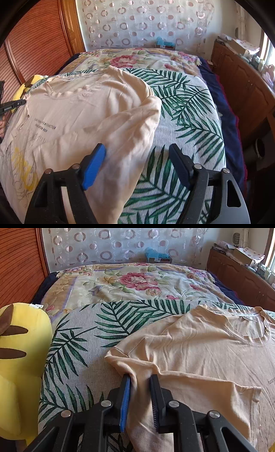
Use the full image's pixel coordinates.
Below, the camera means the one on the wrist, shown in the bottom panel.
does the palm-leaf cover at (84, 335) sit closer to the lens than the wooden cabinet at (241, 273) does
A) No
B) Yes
B) Yes
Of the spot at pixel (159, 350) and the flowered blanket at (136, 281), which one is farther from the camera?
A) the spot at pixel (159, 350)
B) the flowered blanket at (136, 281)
B) the flowered blanket at (136, 281)
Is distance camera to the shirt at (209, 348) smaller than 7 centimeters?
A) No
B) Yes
A) No
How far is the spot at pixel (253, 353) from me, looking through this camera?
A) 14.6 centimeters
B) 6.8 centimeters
A) 14.6 centimeters
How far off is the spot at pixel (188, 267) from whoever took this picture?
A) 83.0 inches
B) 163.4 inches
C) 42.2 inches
C) 42.2 inches
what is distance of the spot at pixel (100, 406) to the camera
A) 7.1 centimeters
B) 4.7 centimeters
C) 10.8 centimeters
A) 7.1 centimeters
